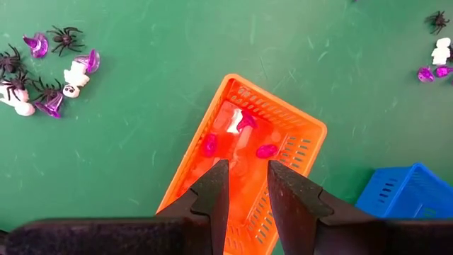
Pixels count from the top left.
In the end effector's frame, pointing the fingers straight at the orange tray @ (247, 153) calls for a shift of 1.1 cm right and 6.1 cm down.
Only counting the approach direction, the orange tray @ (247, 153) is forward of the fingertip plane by 14.4 cm.
